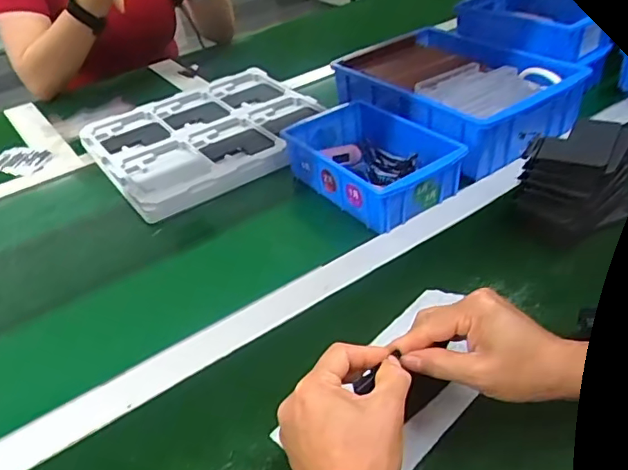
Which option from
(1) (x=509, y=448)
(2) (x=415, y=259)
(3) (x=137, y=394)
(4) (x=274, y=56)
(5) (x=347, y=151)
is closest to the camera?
(1) (x=509, y=448)

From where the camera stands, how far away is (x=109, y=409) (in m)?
0.461

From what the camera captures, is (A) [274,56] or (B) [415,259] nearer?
(B) [415,259]

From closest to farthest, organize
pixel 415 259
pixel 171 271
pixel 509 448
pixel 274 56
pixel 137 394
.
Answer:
pixel 509 448
pixel 137 394
pixel 415 259
pixel 171 271
pixel 274 56

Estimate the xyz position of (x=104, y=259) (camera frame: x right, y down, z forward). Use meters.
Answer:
(-0.252, 0.029, 0.660)

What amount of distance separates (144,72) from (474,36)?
0.673 meters

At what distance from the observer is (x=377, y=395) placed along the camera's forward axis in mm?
346

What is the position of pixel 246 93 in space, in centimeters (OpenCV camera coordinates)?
(-12.0, -25.1, 97.6)

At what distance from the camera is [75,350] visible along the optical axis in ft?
1.898

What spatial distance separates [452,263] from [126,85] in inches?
32.38

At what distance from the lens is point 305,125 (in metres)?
0.755

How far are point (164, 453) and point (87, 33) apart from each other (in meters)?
0.845

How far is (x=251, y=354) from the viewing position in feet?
1.619

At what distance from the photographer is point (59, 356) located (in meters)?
0.568

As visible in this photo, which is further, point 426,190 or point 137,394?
point 426,190

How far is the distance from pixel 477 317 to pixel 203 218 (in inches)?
16.30

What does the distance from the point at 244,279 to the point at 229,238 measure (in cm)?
5.5

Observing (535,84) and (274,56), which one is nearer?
(535,84)

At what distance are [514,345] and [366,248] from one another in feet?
0.854

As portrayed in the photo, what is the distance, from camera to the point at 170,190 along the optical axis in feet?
2.331

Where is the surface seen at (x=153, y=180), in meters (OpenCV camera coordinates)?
(-0.216, -0.074, 0.738)

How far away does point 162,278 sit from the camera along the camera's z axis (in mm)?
643

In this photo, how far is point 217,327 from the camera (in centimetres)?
51.8
